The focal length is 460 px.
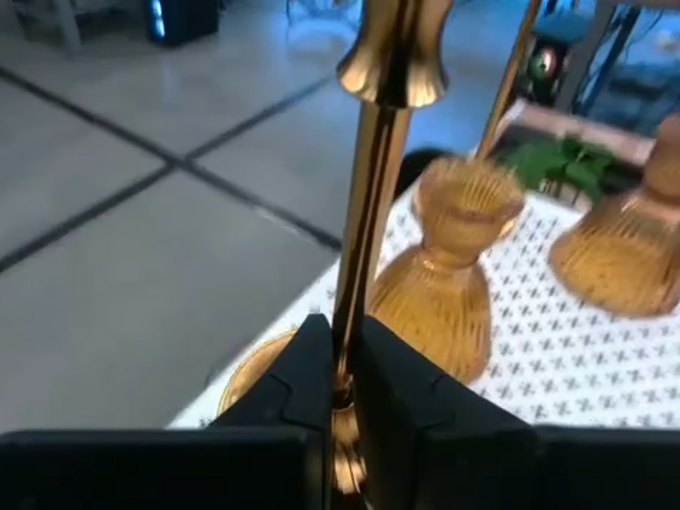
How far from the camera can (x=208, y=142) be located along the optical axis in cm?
217.0

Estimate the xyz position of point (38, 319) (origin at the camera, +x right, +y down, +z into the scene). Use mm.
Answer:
(-933, 200, 1337)

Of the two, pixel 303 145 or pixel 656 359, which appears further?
pixel 303 145

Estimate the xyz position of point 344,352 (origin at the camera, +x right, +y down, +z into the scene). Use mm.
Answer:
(1, 20, 95)

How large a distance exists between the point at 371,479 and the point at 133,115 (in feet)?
8.456

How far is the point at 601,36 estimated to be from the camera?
162.0cm

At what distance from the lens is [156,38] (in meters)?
3.022

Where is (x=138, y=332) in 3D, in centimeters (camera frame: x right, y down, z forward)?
(-61.5, 23.5, 134.6)

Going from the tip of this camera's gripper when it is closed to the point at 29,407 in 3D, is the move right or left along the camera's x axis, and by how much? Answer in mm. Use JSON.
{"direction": "left", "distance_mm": 826}

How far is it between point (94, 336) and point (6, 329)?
272 millimetres

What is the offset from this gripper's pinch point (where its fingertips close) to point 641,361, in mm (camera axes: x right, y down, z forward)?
(161, 37, 150)

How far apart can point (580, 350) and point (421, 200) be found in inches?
5.58

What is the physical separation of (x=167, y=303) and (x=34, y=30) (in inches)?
111.99

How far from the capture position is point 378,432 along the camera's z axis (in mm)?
78

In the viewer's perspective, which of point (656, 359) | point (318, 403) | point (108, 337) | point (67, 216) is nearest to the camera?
point (318, 403)

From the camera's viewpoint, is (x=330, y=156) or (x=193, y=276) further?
(x=330, y=156)

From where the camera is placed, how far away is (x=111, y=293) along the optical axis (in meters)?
1.437

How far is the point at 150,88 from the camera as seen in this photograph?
254.6 centimetres

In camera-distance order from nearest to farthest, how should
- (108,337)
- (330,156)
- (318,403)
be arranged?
(318,403)
(108,337)
(330,156)

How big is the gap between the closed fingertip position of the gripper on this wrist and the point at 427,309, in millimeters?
110

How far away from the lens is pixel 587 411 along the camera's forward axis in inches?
9.19

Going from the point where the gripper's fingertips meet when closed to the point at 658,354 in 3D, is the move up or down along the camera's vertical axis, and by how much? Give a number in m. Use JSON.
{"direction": "down", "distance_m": 0.034}

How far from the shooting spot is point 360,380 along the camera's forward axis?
88mm

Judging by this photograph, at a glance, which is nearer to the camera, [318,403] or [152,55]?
[318,403]

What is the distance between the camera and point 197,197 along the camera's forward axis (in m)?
1.849

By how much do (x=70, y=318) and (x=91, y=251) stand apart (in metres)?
0.301

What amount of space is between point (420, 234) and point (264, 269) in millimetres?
1329
